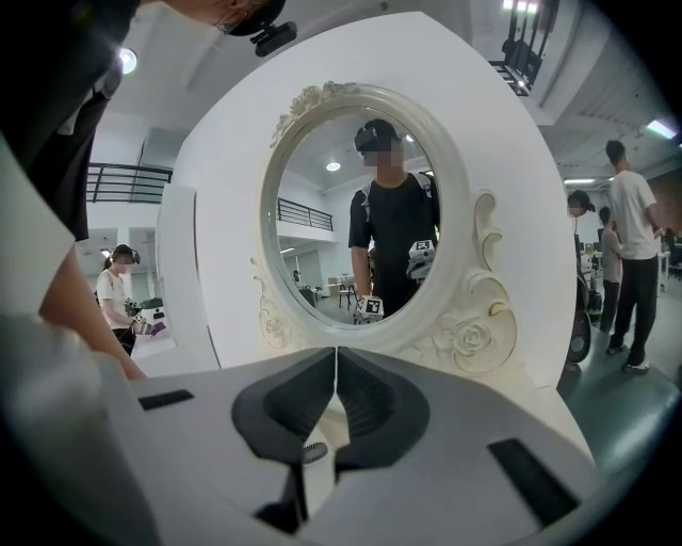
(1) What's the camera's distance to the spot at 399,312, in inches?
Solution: Close to 12 inches.
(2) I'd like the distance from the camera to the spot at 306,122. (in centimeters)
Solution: Estimated at 35 centimeters.
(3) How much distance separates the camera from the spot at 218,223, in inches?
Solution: About 26 inches from the camera.
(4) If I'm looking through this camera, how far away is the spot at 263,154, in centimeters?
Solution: Approximately 43 centimeters.
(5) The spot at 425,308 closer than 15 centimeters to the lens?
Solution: no
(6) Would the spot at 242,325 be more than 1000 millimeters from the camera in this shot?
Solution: no
